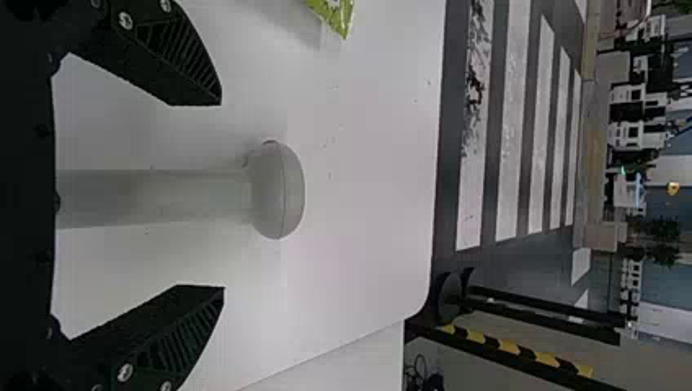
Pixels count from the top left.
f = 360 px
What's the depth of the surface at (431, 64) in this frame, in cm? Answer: 48.9cm
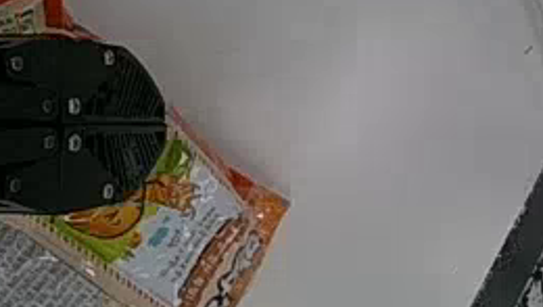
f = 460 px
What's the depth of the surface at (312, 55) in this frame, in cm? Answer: 32.5cm
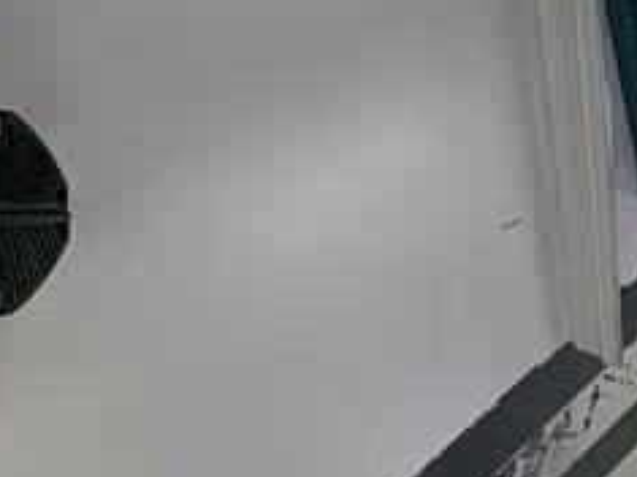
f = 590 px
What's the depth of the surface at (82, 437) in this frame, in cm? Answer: 25.5cm
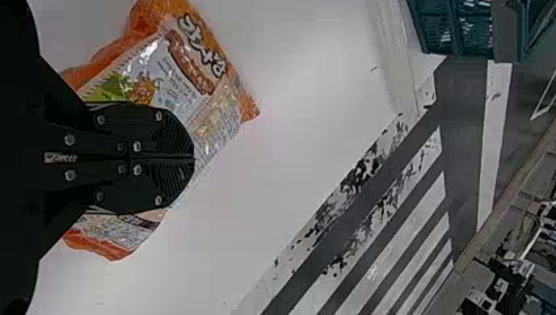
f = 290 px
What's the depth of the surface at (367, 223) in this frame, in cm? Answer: 238.9cm
